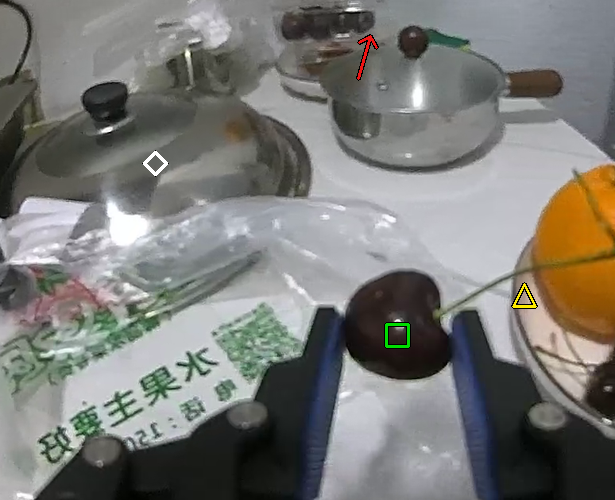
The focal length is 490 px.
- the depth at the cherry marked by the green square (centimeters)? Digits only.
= 11.4
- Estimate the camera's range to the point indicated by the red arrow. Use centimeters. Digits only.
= 48.3
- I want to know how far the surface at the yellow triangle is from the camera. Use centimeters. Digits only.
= 24.8
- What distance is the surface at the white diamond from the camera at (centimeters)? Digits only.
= 35.6
